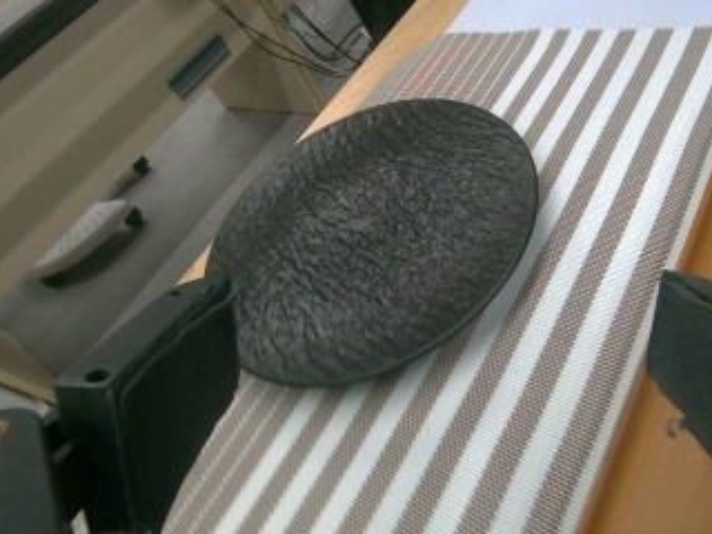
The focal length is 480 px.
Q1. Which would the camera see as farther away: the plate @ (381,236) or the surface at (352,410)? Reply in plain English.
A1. Between the plate @ (381,236) and the surface at (352,410), the one lying at greater depth is the plate @ (381,236).

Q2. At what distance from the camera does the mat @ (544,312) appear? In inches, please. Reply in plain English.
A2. The mat @ (544,312) appears at a camera distance of 8.7 inches.

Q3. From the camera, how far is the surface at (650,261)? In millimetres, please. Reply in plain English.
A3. From where the picture was taken, the surface at (650,261) is about 211 millimetres away.

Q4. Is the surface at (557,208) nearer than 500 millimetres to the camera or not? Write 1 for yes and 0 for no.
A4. 1

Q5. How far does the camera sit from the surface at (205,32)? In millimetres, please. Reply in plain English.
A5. The surface at (205,32) has a depth from the camera of 1332 millimetres.

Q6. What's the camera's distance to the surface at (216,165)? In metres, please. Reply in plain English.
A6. Relative to the camera, the surface at (216,165) sits at a depth of 1.756 metres.

